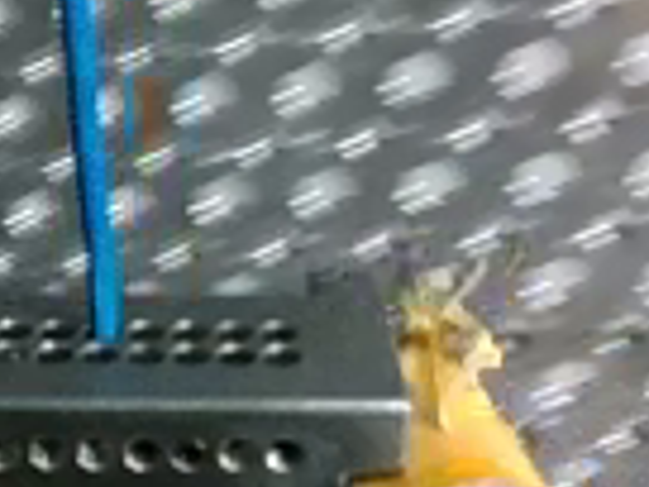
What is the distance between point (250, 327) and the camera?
12.6 cm

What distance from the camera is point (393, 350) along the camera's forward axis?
12.4cm

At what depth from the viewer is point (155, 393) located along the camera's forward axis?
0.382 ft

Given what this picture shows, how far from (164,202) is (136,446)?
163 mm

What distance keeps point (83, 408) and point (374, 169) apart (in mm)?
159

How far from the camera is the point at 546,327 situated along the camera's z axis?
0.27 meters

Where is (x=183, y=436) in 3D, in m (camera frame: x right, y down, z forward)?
(-0.012, 0.016, 0.117)

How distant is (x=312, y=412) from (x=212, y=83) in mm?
160

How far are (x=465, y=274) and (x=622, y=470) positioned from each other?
48mm

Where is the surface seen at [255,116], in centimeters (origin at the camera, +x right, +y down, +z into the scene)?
(-1.3, -2.4, 27.0)

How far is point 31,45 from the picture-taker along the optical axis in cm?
27.4

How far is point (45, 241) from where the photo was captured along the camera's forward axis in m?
0.29

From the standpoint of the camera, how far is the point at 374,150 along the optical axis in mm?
267

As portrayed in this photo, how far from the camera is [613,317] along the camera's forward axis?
0.882ft

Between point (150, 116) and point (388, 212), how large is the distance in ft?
0.16

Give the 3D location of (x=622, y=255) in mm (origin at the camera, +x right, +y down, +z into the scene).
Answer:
(53, 2, 265)

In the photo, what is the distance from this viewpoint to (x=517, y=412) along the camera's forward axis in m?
0.28
